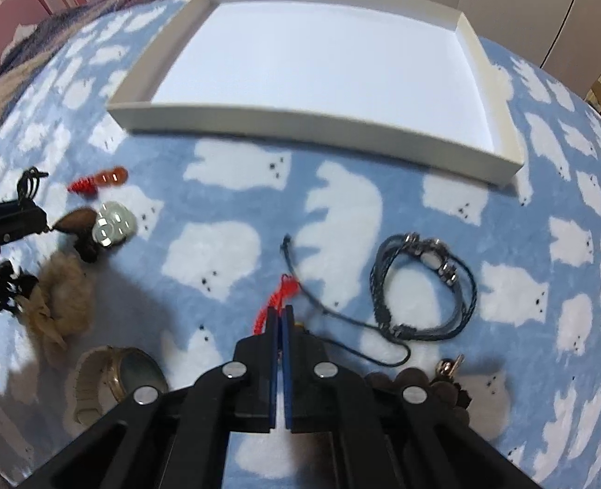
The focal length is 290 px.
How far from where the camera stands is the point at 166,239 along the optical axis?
17.8 cm

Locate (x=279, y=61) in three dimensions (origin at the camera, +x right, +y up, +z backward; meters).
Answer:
(-0.016, 0.169, -0.227)

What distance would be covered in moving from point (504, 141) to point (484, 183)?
1.69 inches

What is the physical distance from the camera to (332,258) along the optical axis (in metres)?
0.173

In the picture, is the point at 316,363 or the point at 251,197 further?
the point at 251,197

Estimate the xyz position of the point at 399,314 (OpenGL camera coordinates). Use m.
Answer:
(0.060, -0.042, -0.162)

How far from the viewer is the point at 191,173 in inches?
7.60

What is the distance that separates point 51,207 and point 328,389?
0.273m

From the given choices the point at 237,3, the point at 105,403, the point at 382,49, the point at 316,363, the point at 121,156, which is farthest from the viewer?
the point at 237,3

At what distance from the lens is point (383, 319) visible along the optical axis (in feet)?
0.502

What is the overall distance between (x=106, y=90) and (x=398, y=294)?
344 millimetres

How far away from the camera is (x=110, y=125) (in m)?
0.214

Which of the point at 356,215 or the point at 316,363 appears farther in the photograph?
the point at 356,215

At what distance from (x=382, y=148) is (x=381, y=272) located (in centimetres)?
8.5

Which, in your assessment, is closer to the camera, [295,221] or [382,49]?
[295,221]

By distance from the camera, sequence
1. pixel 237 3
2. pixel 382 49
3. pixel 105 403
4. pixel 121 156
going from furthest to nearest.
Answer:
pixel 237 3 → pixel 382 49 → pixel 121 156 → pixel 105 403

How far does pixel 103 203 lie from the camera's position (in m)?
0.177

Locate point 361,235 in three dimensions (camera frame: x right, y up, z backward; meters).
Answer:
(0.039, 0.006, -0.177)

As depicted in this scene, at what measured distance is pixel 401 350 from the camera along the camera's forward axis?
155mm

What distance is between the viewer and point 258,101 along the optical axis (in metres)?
0.211

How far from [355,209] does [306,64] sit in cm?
15.0

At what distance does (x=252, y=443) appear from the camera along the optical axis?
0.139 meters

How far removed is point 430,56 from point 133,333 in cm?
36.4
